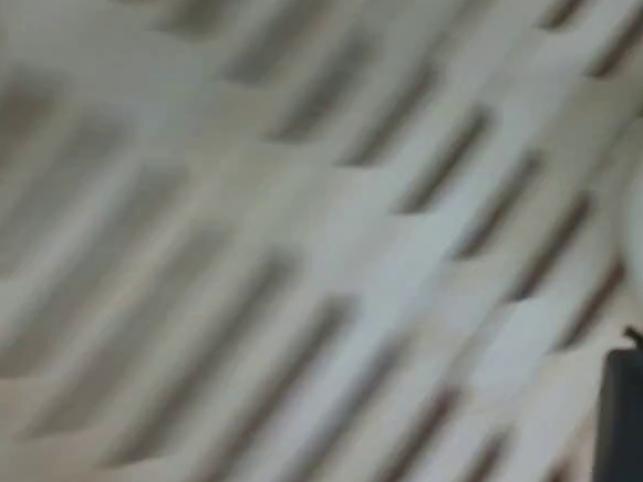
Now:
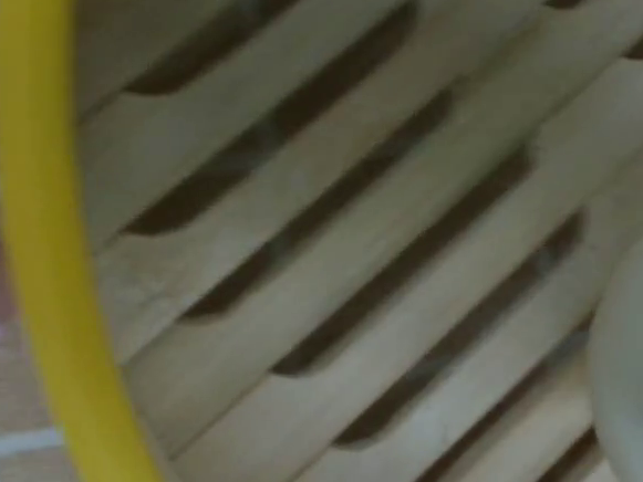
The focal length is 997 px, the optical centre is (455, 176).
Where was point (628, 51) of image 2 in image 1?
[346, 161]
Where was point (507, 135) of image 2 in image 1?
[254, 249]
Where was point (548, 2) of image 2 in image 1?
[273, 138]
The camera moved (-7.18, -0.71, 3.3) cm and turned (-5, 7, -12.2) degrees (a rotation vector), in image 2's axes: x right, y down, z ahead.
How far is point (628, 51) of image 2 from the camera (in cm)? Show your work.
In image 1: (346, 161)
Lens distortion: small
Corrected for the turn = (346, 161) rotated by (5, -7, 12.2) degrees = (235, 36)
Shift in x = 235 - 628 = -393 px
Pixels from centre = 235 - 455 = -220 px
Depth = (focal length × move right - pixels from centre × move ahead) / shift = (997 × (-7.18) - (-220) × 3.3) / (-393) = (-7158.46 - (-726)) / (-393) = -6432.46 / (-393) = 16.4 cm
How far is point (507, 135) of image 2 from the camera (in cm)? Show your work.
In image 1: (254, 249)
Lens distortion: small
Corrected for the turn = (254, 249) rotated by (5, -7, 12.2) degrees = (122, 105)
Shift in x = 122 - 507 = -385 px
Pixels from centre = 122 - 455 = -333 px
Depth = (focal length × move right - pixels from centre × move ahead) / shift = (997 × (-7.18) - (-333) × 3.3) / (-385) = (-7158.46 - (-1098.9)) / (-385) = -6059.56 / (-385) = 15.7 cm
